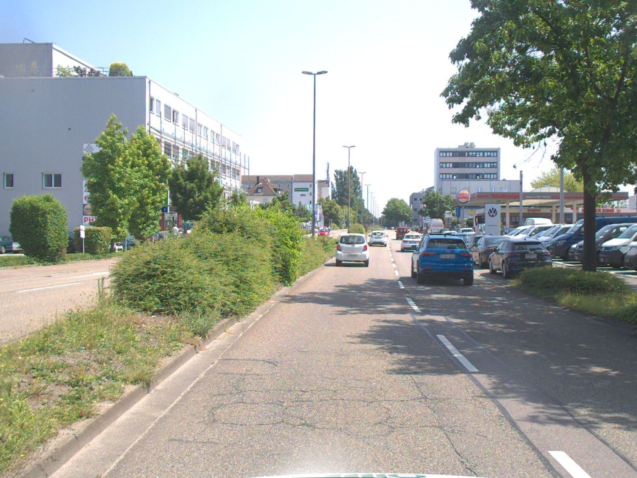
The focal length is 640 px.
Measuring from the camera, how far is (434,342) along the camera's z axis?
32.0 feet

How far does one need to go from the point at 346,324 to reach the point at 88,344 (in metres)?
5.63

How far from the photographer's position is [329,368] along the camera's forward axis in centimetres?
765

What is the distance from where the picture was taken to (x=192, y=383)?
6.79 m

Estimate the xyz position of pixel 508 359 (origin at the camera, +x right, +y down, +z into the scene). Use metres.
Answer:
(2.52, 1.52, 8.47)

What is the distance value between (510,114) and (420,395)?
59.5ft

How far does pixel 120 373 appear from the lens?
20.4 feet

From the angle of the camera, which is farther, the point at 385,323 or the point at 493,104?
the point at 493,104

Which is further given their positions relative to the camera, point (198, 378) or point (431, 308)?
point (431, 308)

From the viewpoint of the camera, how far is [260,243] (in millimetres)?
14517

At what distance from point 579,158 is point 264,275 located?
10.7 metres

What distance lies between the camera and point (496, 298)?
56.2ft

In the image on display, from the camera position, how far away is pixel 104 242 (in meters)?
35.1

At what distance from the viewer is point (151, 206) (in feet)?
141

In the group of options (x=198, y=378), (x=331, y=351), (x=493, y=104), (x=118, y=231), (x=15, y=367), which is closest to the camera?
(x=15, y=367)

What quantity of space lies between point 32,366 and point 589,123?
15.0 metres

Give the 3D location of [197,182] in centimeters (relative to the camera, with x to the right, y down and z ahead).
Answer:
(-997, -446, 5332)

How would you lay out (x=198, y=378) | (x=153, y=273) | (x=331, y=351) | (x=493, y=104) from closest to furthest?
1. (x=198, y=378)
2. (x=331, y=351)
3. (x=153, y=273)
4. (x=493, y=104)

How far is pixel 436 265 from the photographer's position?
19977 mm

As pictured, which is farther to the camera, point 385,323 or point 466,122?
point 466,122

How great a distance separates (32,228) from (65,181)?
105ft

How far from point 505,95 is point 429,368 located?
14083 mm

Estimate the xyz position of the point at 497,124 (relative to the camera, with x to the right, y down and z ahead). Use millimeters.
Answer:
(6536, -3999, 23234)
